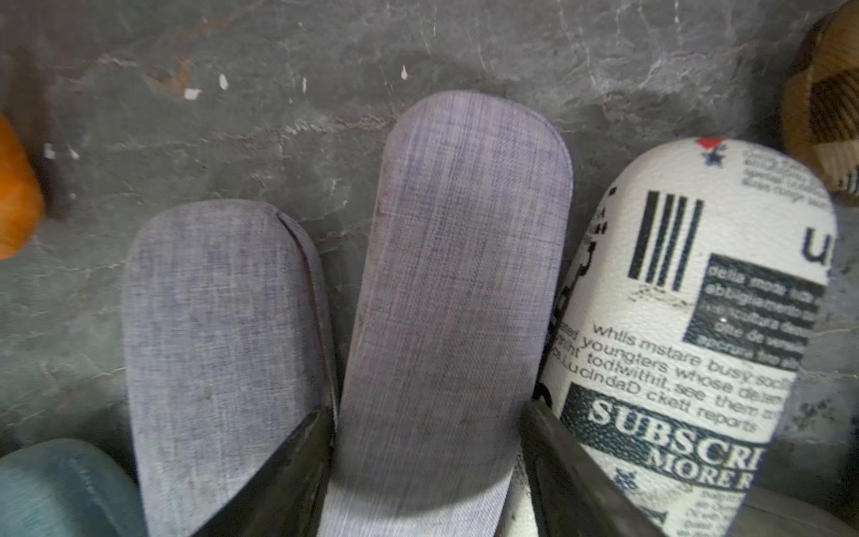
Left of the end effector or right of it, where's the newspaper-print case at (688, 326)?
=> right
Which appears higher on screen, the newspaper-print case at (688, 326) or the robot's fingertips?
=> the newspaper-print case at (688, 326)
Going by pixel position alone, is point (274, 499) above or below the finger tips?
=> below
